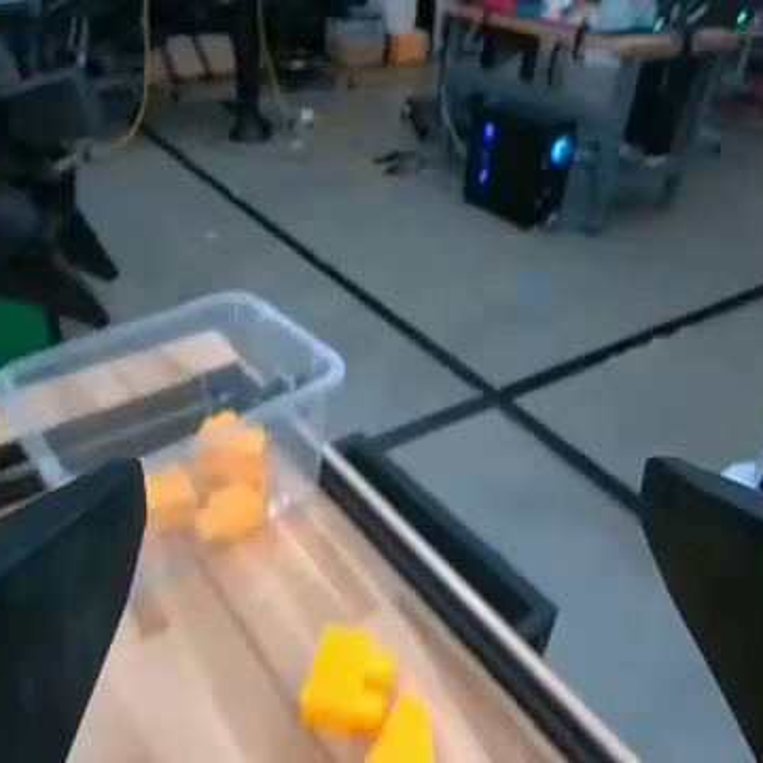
Please report the distance between the fingertips and the orange block at (350, 681). Roughly is fine. Say it as you would aloud.
Answer: Four hundred twenty-four millimetres.
